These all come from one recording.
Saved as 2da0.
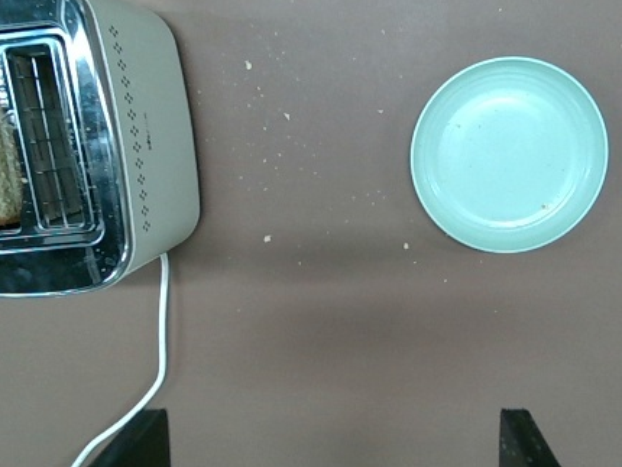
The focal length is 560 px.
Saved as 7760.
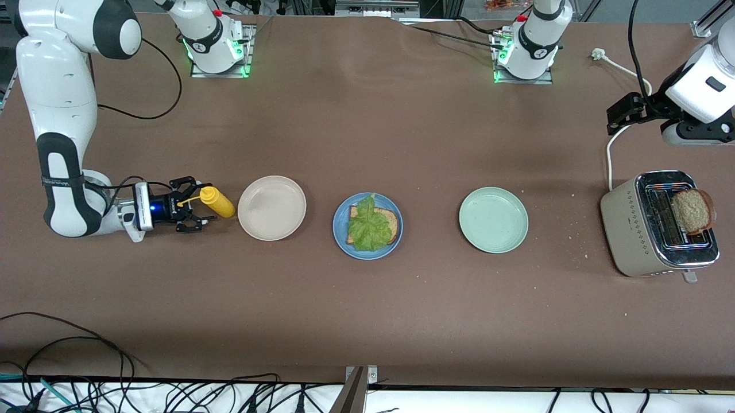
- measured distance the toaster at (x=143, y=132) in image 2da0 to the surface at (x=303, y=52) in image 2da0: 19.0 centimetres
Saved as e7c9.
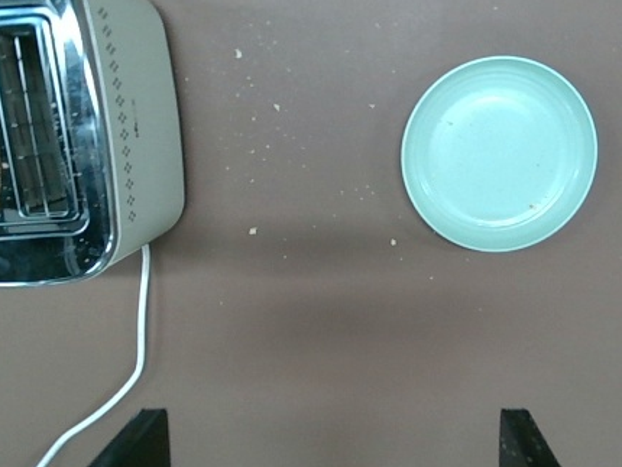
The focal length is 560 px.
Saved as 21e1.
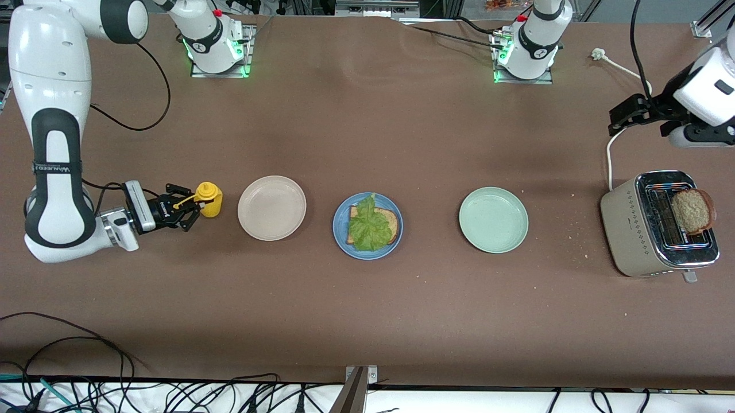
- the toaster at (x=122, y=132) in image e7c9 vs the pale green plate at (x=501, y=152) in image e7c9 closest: the toaster
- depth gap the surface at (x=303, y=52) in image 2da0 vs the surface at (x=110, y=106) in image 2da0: 13.8 centimetres
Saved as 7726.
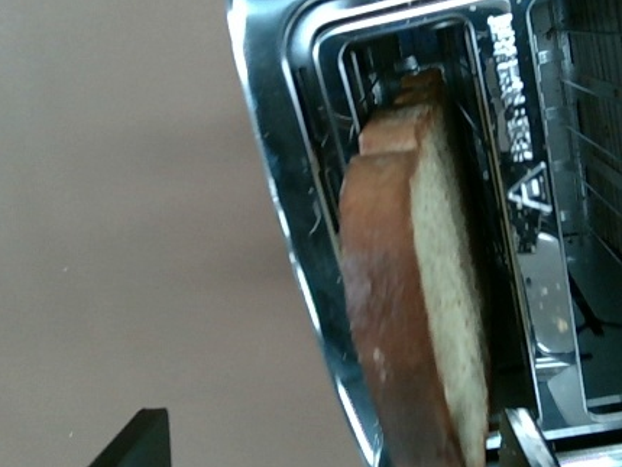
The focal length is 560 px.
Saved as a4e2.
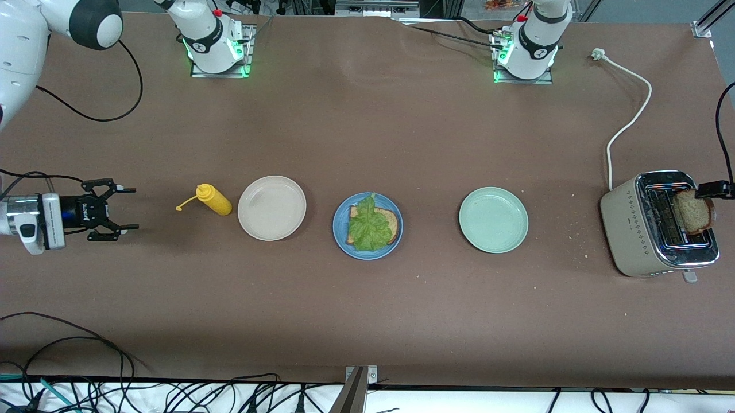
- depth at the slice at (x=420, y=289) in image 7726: 12.5 centimetres
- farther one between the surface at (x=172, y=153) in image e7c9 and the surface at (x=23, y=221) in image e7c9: the surface at (x=172, y=153) in image e7c9
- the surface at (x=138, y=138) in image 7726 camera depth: 36.5 centimetres
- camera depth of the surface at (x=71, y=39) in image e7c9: 40.9 centimetres
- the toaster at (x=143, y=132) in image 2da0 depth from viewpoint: 48.1 centimetres
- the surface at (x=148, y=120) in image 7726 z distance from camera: 36.0 centimetres
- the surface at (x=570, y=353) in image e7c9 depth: 60.8 centimetres
